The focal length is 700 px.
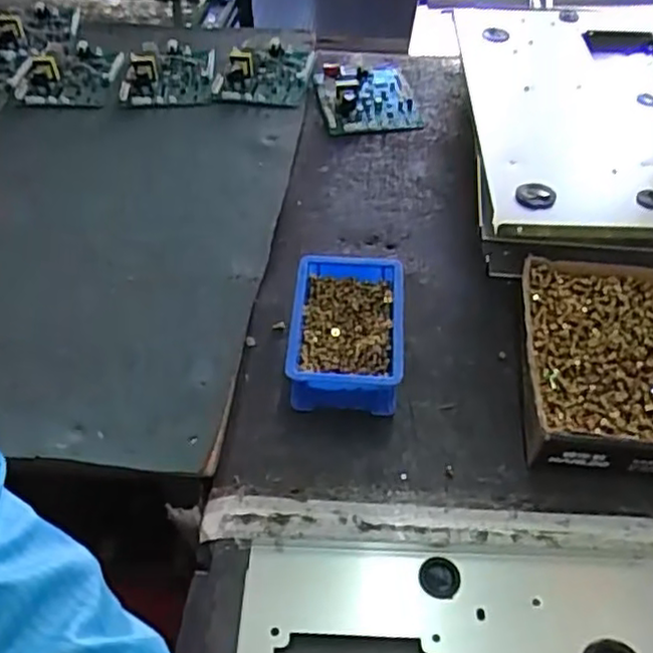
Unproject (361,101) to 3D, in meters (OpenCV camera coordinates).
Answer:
(0.046, -0.299, 0.928)

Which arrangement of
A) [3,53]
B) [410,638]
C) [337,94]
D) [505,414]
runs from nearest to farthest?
1. [410,638]
2. [505,414]
3. [337,94]
4. [3,53]

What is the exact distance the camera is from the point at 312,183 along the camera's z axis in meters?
0.845

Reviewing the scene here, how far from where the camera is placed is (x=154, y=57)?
1.029 metres

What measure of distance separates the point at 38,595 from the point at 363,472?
31.6cm

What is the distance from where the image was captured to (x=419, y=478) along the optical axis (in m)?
0.582

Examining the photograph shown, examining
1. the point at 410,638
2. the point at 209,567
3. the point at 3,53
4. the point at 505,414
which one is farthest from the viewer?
the point at 3,53

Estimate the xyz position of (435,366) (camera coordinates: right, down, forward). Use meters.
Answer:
(0.102, 0.037, 0.656)

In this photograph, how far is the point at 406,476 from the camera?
582 mm

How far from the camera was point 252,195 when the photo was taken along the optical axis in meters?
0.828

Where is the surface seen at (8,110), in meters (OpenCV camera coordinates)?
(-0.463, -0.315, 1.017)

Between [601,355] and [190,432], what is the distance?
37.2 cm

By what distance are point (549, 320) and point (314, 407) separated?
0.227 m

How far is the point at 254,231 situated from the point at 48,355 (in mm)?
251

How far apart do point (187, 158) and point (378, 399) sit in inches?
18.55

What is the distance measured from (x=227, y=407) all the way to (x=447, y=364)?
0.209m

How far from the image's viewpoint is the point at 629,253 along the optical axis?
2.257 ft

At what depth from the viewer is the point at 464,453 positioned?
596 mm

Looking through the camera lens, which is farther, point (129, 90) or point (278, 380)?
point (129, 90)

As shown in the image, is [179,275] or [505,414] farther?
[179,275]

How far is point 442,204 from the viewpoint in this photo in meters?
0.823

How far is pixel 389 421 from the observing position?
614mm

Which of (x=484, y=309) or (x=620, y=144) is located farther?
(x=620, y=144)
